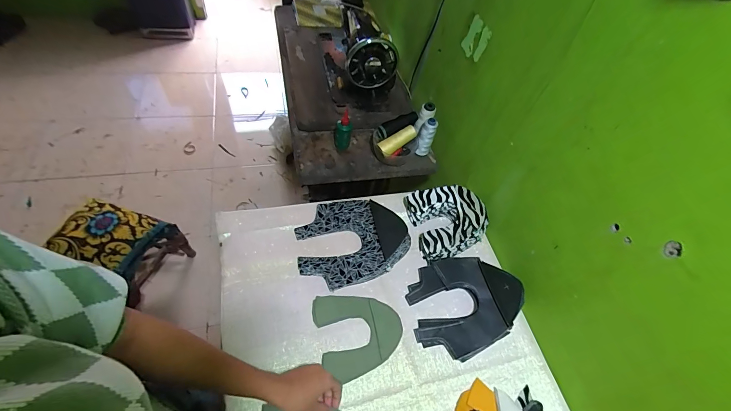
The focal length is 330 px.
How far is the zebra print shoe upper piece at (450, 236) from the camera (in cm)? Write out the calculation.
Endpoints: (413, 225), (482, 201)
Real span ≈ 17.1 cm
Span in pixels = sqrt((482 - 413)^2 + (225 - 201)^2) = 73 px
Distance = focal length * real span / span in pixels = 330 * 17.1 / 73 = 77.3 cm
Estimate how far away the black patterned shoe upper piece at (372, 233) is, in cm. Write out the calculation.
Endpoints: (295, 238), (410, 238)
Real span ≈ 25.3 cm
Span in pixels = 410 - 295 = 115 px
Distance = focal length * real span / span in pixels = 330 * 25.3 / 115 = 72.6 cm
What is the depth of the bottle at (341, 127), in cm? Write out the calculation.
Endpoints: (346, 107), (340, 151)
Real span ≈ 12.0 cm
Span in pixels = sqrt((346 - 340)^2 + (151 - 107)^2) = 44 px
Distance = focal length * real span / span in pixels = 330 * 12.0 / 44 = 90.0 cm
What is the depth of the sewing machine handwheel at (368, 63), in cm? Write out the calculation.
Endpoints: (345, 63), (397, 63)
Real span ≈ 13.7 cm
Span in pixels = 397 - 345 = 52 px
Distance = focal length * real span / span in pixels = 330 * 13.7 / 52 = 86.9 cm
